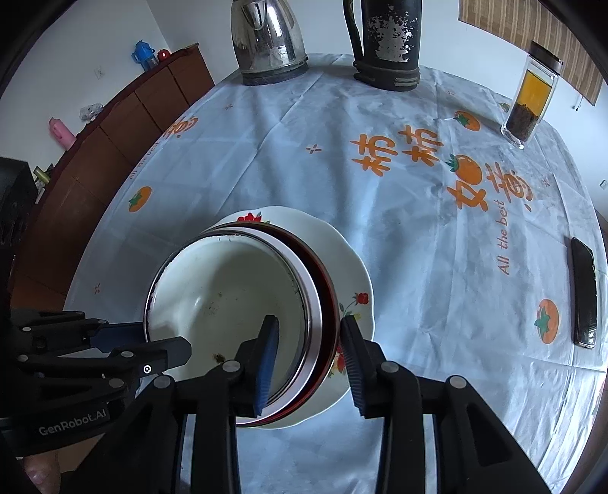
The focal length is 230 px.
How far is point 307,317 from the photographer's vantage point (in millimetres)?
117

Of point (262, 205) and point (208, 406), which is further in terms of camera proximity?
point (262, 205)

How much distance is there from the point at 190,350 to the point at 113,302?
8.88 inches

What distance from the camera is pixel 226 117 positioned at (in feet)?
1.190

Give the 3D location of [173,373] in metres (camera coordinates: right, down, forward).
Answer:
(-0.097, 0.081, 0.136)

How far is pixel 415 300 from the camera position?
7.69 inches

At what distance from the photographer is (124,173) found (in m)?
1.383

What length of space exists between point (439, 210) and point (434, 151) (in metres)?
0.105

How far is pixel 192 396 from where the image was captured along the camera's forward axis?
64 millimetres

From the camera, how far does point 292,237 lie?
0.139m

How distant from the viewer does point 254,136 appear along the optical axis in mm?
320

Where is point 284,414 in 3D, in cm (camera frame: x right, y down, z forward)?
(-1.2, 8.3, 10.7)

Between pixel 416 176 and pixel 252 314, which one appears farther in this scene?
pixel 416 176

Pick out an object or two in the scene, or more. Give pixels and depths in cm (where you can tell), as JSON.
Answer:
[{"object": "dark red bowl", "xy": [327, 281], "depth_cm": 12.7}, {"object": "steel kettle", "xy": [270, 38]}, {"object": "phone", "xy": [583, 293]}, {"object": "white floral plate", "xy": [350, 258], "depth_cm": 17.5}, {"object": "dark flask", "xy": [388, 42]}, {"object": "wooden cabinet", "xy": [114, 133]}]

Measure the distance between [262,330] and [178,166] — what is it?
35.1 cm

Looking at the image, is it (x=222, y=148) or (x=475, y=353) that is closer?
(x=475, y=353)

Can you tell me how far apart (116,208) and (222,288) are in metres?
0.351

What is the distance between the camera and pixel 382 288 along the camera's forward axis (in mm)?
204
